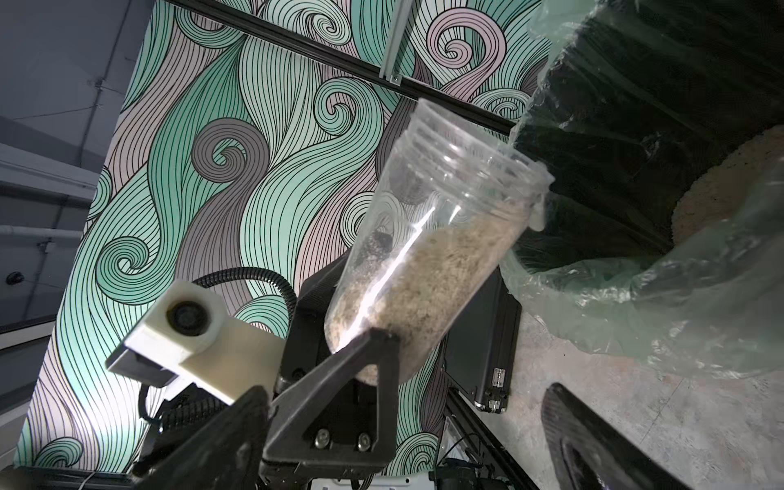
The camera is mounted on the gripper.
The lateral offset of the jar near <461, 191> from the gripper fingertips is 21 millimeters to the right.
In the gripper's camera frame, the direction toward the jar near <461, 191> is up.
Projected onto the approach axis, the distance from the fingertips to the jar near <461, 191> comes to 33 millimeters.
